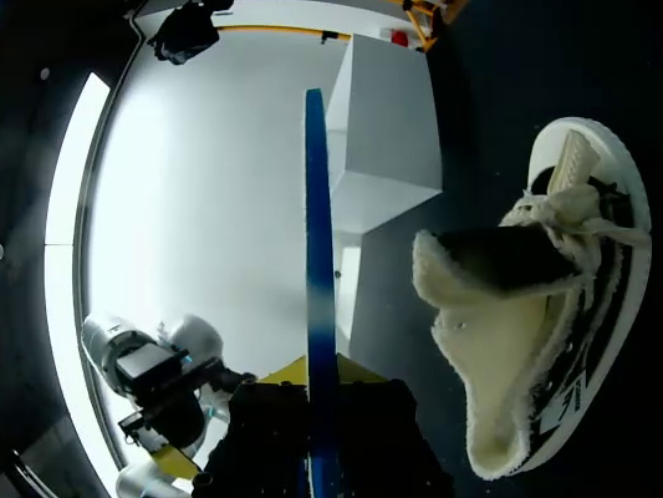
Is point (393, 267) at less than 70 cm from the camera? Reply YES or NO.
YES
I need to know if point (289, 76) is closer than 300 cm to the camera. Reply YES or NO.
YES
how far apart point (289, 76) and point (393, 267)
Report lengths in cm.
168.4
Tell me the distance from the camera to point (121, 374). Report lengths in cm.
18.7
What depth does the camera see point (327, 367) at, in cm?
7.8
For the log: distance between point (322, 197) and point (133, 306), in cm?
182.9
Looking at this photo, what's the depth of point (133, 306), in cm?
133.3
